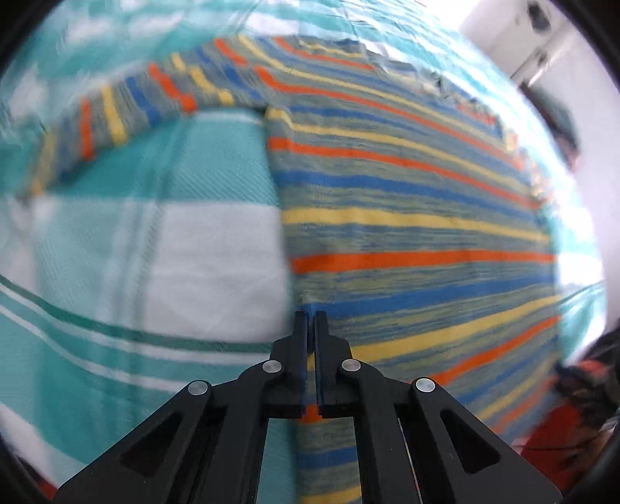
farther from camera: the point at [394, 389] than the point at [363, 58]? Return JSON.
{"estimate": false}
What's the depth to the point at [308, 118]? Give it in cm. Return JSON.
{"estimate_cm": 16.0}
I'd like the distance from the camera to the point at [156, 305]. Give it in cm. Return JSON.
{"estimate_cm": 10.0}
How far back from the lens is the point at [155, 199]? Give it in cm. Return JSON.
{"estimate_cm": 11.7}
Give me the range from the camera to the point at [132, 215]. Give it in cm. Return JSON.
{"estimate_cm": 11.1}
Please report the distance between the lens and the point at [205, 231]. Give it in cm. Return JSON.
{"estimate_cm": 11.9}
